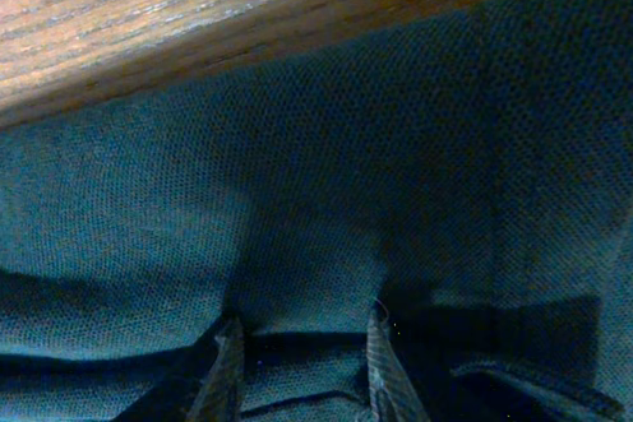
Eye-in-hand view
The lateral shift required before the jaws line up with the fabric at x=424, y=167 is 2.2 cm to the right.
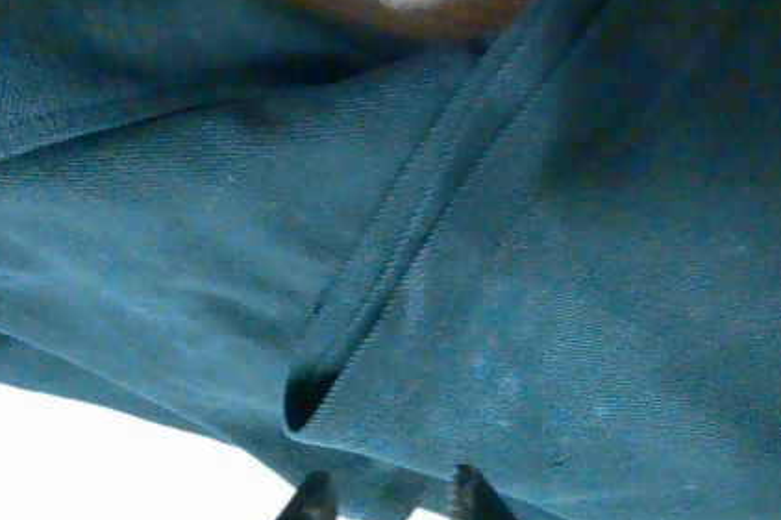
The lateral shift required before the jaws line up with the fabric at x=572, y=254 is 4.1 cm to the right.
